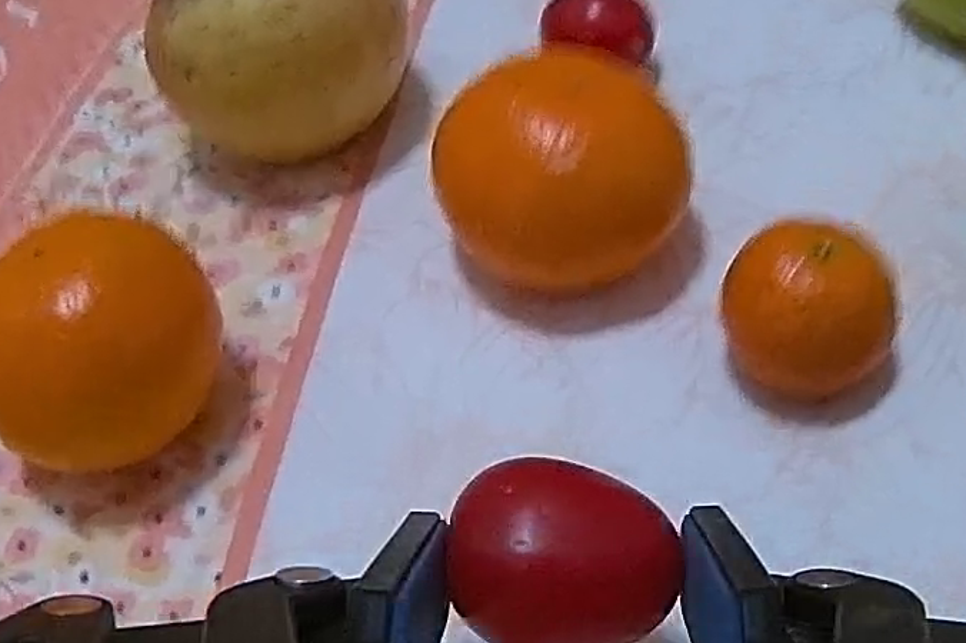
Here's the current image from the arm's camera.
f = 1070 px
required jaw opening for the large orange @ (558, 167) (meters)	0.05
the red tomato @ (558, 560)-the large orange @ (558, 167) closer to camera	red tomato
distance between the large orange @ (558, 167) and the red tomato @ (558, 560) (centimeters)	10
